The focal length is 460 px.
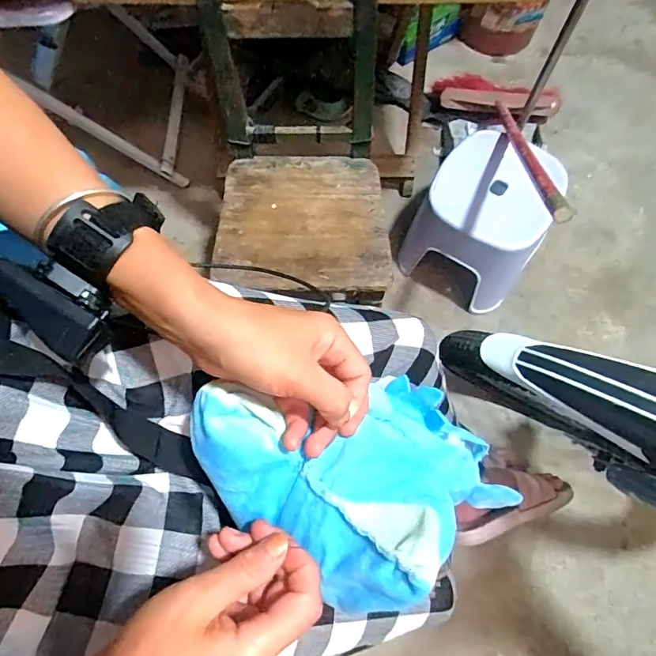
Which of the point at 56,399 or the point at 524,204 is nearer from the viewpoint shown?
the point at 56,399

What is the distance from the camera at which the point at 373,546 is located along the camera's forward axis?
0.849ft

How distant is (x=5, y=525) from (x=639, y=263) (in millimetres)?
1238

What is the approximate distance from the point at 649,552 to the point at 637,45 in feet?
4.625

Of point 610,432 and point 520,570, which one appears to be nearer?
point 610,432

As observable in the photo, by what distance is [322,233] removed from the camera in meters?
0.754

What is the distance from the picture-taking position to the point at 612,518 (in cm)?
88.4

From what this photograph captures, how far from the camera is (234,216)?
0.772 m

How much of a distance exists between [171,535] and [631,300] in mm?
1062

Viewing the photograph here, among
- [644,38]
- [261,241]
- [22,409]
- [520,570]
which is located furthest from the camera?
[644,38]

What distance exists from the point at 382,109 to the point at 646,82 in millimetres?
743

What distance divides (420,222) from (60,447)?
0.770 metres

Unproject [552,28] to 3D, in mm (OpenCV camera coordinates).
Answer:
(606, -809, 1257)

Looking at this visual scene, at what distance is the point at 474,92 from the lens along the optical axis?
1.139m

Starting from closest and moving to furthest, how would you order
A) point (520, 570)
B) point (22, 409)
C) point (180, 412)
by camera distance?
1. point (22, 409)
2. point (180, 412)
3. point (520, 570)

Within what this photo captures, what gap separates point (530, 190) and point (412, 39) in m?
0.647

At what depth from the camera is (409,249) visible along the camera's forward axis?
970 mm

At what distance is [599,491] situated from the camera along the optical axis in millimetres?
902

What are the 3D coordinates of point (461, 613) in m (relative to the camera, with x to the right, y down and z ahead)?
(0.236, 0.506, 0.823)

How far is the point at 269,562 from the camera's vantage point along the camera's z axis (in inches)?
10.50

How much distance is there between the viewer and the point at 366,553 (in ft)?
0.848

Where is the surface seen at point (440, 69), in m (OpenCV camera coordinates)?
(0.309, -0.708, 1.275)

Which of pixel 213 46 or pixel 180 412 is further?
pixel 213 46
